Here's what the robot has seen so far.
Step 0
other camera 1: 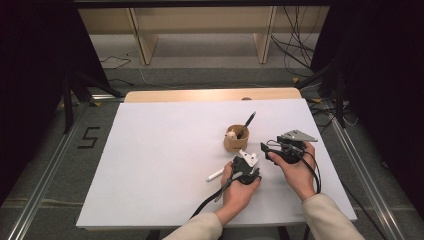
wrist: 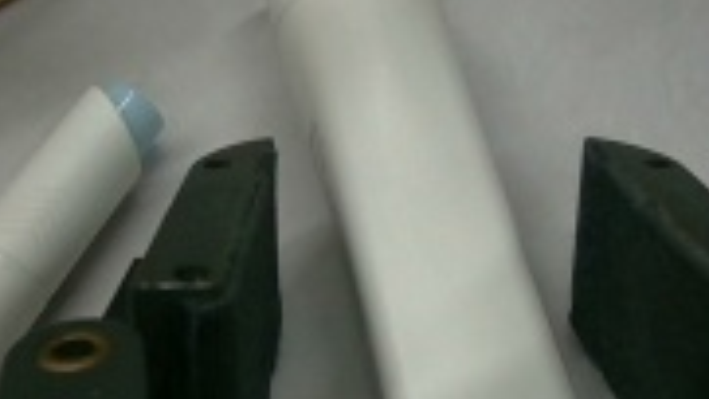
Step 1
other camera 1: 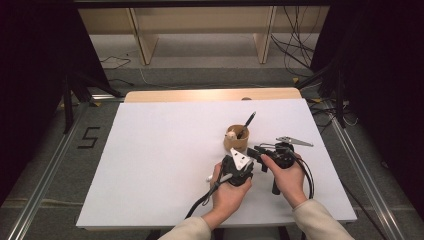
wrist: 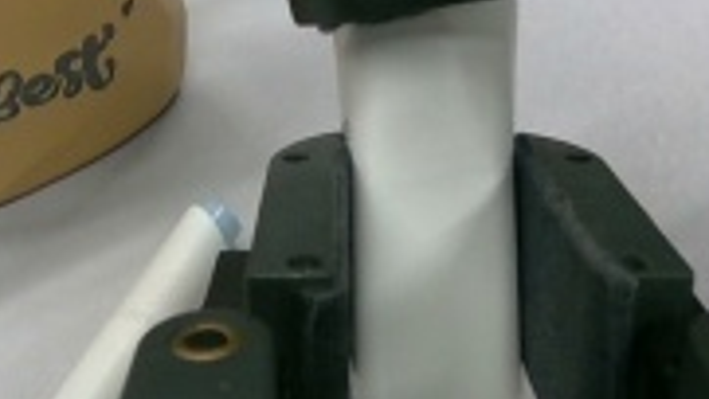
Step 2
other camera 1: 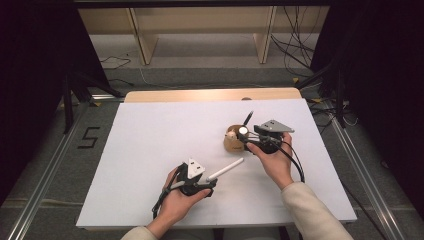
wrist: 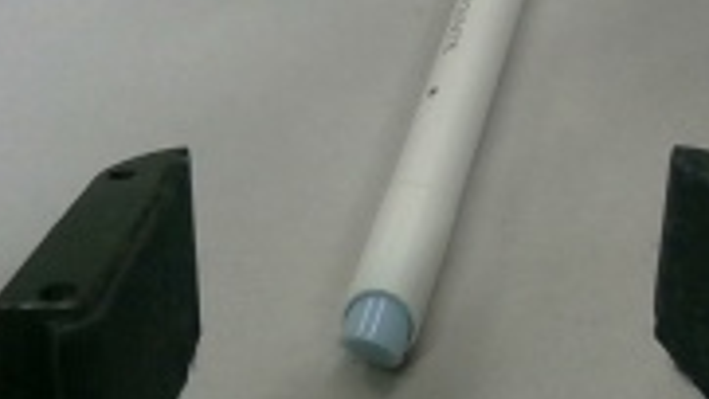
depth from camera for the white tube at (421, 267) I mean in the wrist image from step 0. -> 9.2 centimeters
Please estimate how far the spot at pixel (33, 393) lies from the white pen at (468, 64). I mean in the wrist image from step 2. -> 10.7 centimeters
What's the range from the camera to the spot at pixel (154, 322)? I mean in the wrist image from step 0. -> 7.0 centimeters
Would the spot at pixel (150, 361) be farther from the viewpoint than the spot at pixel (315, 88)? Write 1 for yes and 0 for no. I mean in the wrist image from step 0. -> 0
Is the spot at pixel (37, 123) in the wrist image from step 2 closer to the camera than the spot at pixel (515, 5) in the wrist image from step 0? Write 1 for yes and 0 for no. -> 0
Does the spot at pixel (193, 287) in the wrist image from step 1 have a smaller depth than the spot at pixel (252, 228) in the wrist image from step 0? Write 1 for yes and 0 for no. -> 0
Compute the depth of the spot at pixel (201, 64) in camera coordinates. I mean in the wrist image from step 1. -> 20.5 centimeters
